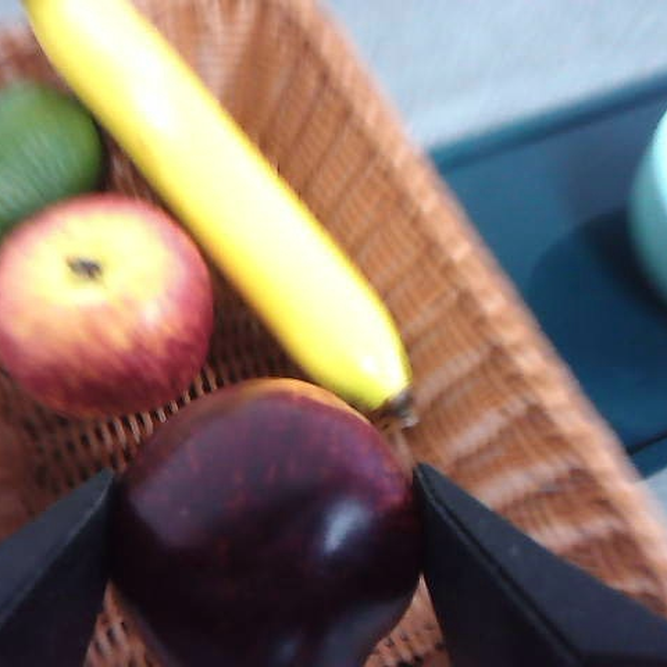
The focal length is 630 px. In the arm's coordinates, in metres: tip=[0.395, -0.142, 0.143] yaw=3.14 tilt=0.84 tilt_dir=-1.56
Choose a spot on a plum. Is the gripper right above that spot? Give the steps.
Plum: at (267, 521)
Spot straight below the gripper: (272, 485)
Error right in the image: about -0.001 m
Error up in the image: about -0.010 m
Image right, in the arm's axes = (cos(yaw), sin(yaw)) = (cos(3.14), sin(3.14)) = (-1.000, 0.002)
Image up, in the arm's axes = (-sin(yaw), cos(yaw)) = (-0.002, -1.000)
Move = error right * image right + error up * image up = -0.001 * (-1.000, 0.002) + (-0.010) * (-0.002, -1.000) = (0.001, 0.010) m
Goal = tip + move = (0.395, -0.142) + (0.001, 0.010) = (0.396, -0.132) m
Length of the move = sqrt(0.001^2 + 0.010^2) = 0.010 m
Lined up (within 0.02 m)? 0.010 < 0.02, so yes
